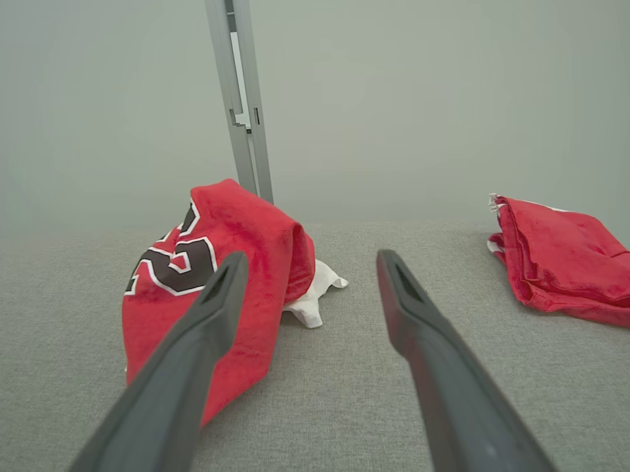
Operator: Can you measure the spot at pixel <46, 123> to the spot at pixel <331, 348> in cm? Return JSON.
Robot: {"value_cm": 88.6}
Operator: Find the real distance, not the image one, between the spot at pixel <222, 169> and the spot at pixel <148, 341>. In cm, please. Return JSON.
Robot: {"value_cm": 62.4}
Operator: How far away does the spot at pixel <148, 341> sit from the point where this was shot in cm? Return JSON.
Robot: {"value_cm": 20.1}
Operator: So how far is the spot at pixel <571, 308> from the spot at pixel <576, 25> in cm? Return JSON.
Robot: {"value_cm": 61.4}
Operator: What distance separates the spot at pixel <331, 348> from the camera in cm? Return JSON.
Robot: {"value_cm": 27.8}
Operator: Which one is more distant from the lens: the spot at pixel <571, 308> or the spot at pixel <576, 25>? Return JSON.
Robot: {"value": "spot at pixel <576, 25>"}
Operator: What's the depth of the spot at pixel <46, 123> in this frame in cm? Return JSON.
Robot: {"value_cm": 73.3}
Operator: I'd like the distance from the camera to the spot at pixel <51, 175>. In cm, please. Return JSON.
Robot: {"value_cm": 79.7}
